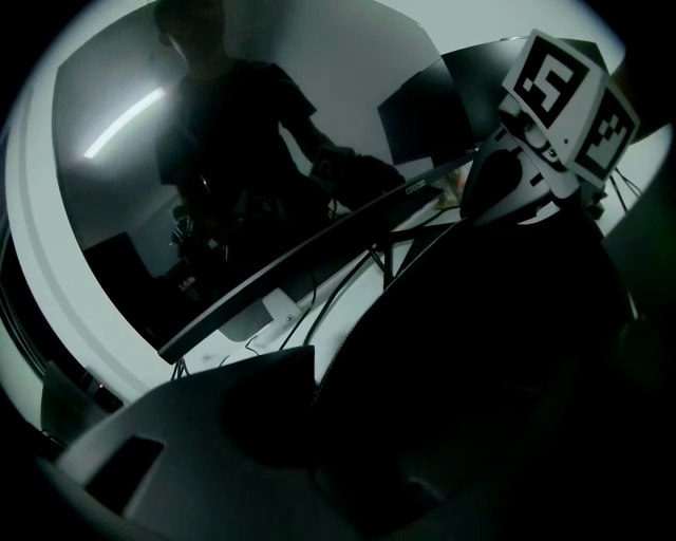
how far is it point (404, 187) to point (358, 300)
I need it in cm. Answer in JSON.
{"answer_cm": 15.8}
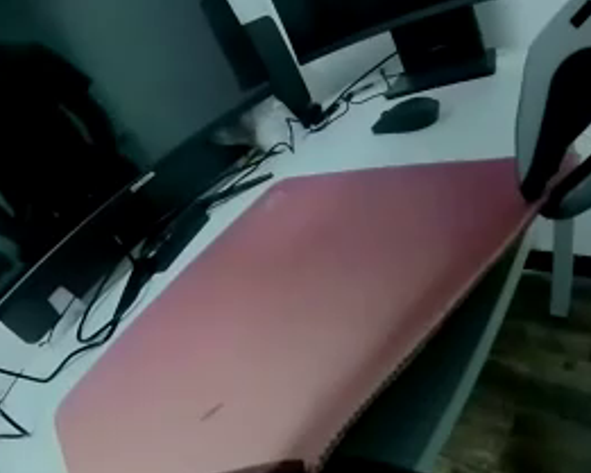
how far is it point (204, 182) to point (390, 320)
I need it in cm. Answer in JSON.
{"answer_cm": 55.2}
